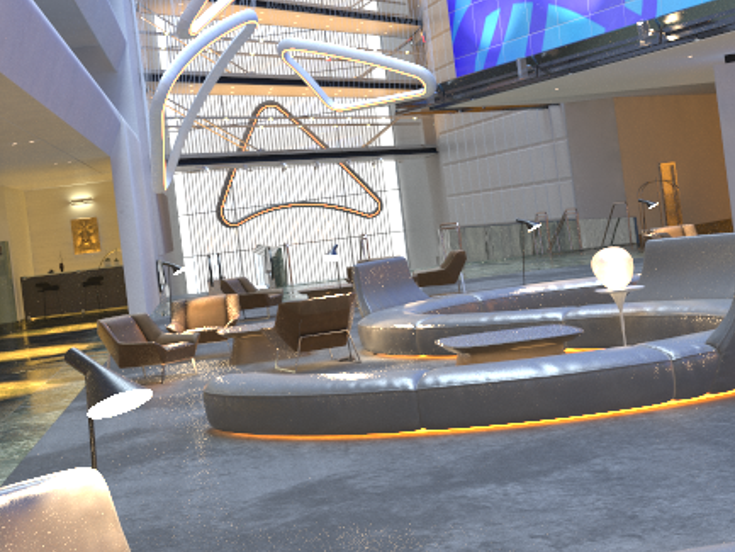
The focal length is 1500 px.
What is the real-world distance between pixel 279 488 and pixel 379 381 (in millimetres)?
1774

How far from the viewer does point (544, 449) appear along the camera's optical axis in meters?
9.42

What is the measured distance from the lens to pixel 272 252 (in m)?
41.5

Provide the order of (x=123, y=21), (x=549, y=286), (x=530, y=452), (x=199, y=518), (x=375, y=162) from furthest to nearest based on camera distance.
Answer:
(x=375, y=162), (x=123, y=21), (x=549, y=286), (x=530, y=452), (x=199, y=518)

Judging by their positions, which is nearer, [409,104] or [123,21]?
[123,21]

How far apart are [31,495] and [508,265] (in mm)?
32559

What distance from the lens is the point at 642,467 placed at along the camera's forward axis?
845 centimetres

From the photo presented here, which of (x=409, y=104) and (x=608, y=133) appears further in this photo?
(x=608, y=133)

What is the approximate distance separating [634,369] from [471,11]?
3065 centimetres

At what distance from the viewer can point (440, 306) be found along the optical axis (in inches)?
729

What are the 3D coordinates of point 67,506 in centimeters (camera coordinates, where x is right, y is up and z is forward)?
(-76, -59, 379)

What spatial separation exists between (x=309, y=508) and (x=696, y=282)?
7228mm

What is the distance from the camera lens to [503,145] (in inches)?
2056

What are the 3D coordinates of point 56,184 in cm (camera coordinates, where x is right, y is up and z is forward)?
(-844, 249, 4033)

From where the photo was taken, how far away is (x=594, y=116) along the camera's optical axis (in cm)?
4640

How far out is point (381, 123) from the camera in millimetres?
56396

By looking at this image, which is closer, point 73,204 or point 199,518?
point 199,518

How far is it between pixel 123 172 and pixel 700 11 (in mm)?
11866

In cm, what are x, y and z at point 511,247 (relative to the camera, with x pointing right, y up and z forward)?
(495, 102, 5270)

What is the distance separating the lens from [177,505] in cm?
884

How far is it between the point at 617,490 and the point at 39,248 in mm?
35830

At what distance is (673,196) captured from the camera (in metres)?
49.1

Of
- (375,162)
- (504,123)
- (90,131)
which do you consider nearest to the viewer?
(90,131)
